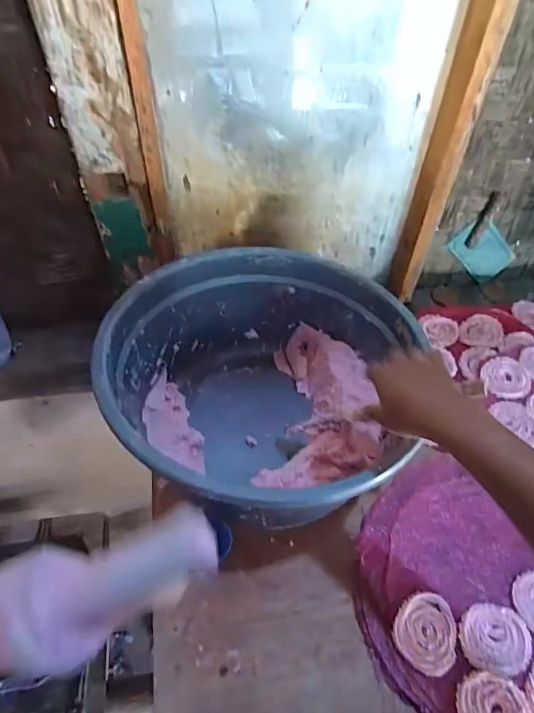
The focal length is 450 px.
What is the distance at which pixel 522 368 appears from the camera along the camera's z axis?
76.0 centimetres

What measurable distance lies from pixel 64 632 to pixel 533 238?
3.769 feet

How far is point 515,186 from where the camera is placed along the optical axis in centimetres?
93.4

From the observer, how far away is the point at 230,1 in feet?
2.072

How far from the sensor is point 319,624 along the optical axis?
0.484 metres

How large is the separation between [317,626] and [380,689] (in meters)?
0.095

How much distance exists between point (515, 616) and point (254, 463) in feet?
1.351

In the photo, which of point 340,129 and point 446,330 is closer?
point 340,129

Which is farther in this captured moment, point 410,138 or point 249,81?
point 410,138

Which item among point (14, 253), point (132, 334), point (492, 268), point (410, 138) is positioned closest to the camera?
point (132, 334)

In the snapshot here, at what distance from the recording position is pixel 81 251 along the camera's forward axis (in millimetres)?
901

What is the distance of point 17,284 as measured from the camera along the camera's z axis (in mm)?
905

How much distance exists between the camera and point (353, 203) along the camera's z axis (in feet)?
2.815

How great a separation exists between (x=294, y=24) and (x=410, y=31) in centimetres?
16.0

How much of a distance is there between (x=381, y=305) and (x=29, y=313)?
2.253 feet

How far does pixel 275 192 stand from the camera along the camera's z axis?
813 millimetres

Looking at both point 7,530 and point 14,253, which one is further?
point 7,530

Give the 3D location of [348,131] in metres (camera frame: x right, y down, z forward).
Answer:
(0.133, -0.344, 0.756)

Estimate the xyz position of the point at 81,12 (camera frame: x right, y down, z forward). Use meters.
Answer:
(-0.198, -0.365, 0.569)

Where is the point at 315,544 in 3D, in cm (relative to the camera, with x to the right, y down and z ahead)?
(6.5, 24.8, 55.1)

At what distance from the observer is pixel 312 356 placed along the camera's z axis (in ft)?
2.476

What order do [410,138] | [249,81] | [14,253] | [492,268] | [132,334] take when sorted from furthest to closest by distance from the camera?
[492,268], [14,253], [410,138], [249,81], [132,334]

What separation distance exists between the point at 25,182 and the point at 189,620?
2.302 ft
